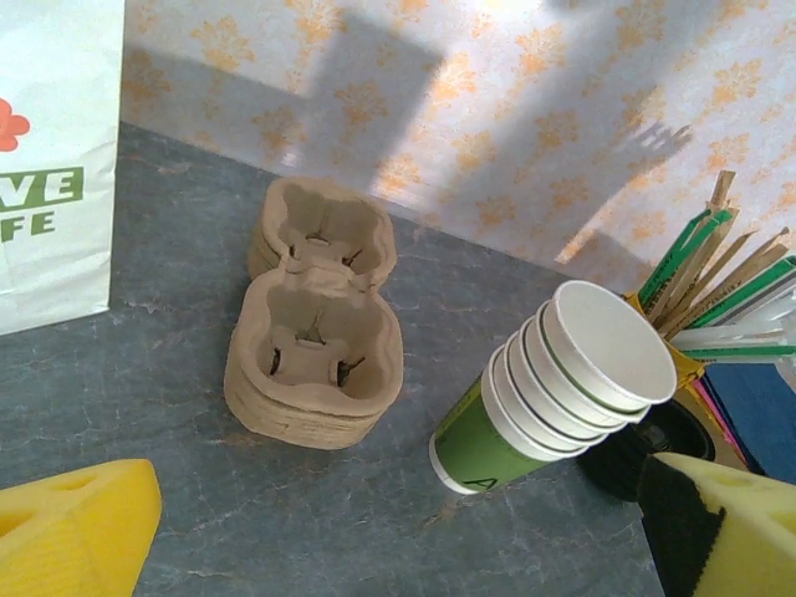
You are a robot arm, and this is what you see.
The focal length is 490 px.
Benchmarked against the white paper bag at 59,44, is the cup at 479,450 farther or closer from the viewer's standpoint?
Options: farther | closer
farther
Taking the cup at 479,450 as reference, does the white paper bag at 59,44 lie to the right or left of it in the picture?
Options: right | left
left
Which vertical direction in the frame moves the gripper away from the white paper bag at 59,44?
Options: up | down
down
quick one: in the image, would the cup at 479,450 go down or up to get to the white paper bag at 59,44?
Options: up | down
up
